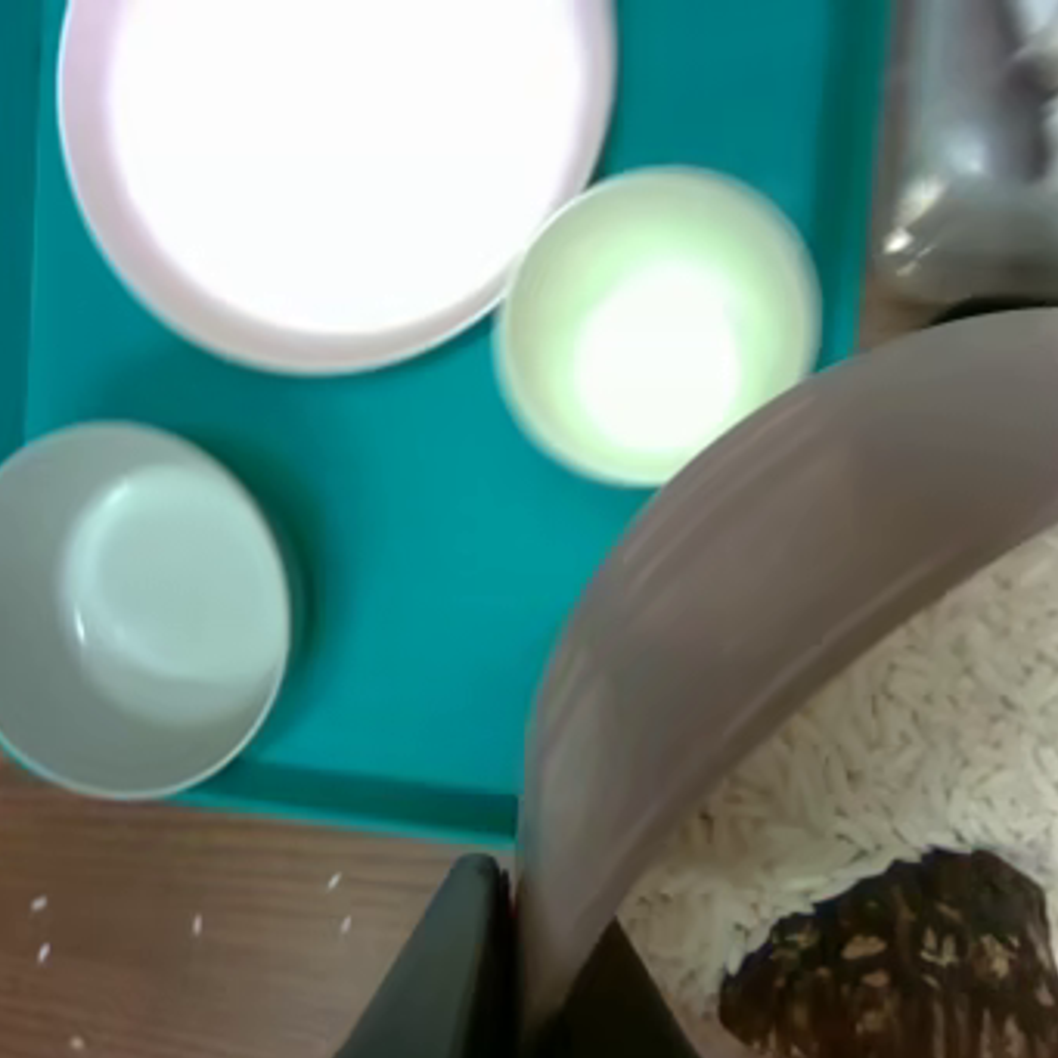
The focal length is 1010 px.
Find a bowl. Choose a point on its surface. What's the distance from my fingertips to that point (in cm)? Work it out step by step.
Where the fingertips would meet: at (513, 924), depth ~ 9.5 cm
Bowl: at (113, 575), depth ~ 36.5 cm
Forward = object depth - fingertip depth = 36.5 - 9.5 = 27.0 cm
Right of the fingertips ~ -14.6 cm
Down from the fingertips ~ -2.7 cm
Total distance = sqrt(forward**2 + right**2 + down**2) = sqrt(27.0**2 + (-14.6)**2 + (-2.7)**2) = 30.8 cm
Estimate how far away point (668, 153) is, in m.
0.32
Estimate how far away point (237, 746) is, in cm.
31.3
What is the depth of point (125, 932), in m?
0.38
